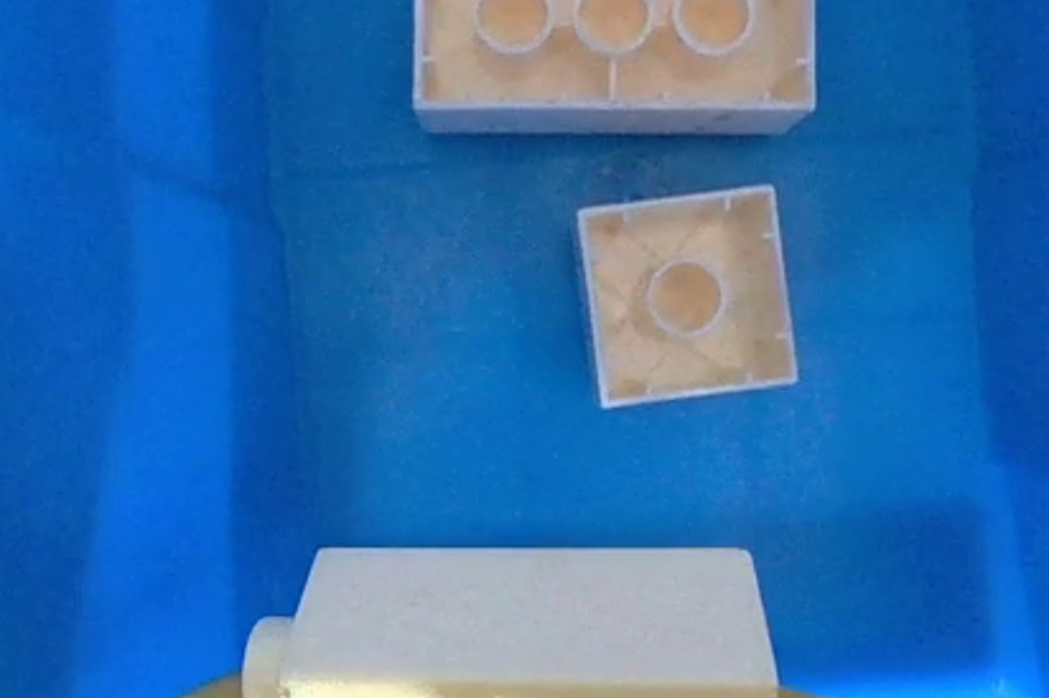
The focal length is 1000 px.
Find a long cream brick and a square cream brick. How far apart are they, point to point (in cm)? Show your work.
Long cream brick: at (614, 21), depth: about 16.0 cm
Square cream brick: at (686, 294), depth: about 16.0 cm
Gap in the image plane: about 4.5 cm
Depth gap = 16.0 - 16.0 = 0.0 cm
Straight-line distance = sqrt(gap in the image plane^2 + depth gap^2) = sqrt(4.5^2 + 0.0^2) = 4.5 cm
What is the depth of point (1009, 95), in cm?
17.4
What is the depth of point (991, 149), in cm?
17.9
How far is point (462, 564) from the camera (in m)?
0.09
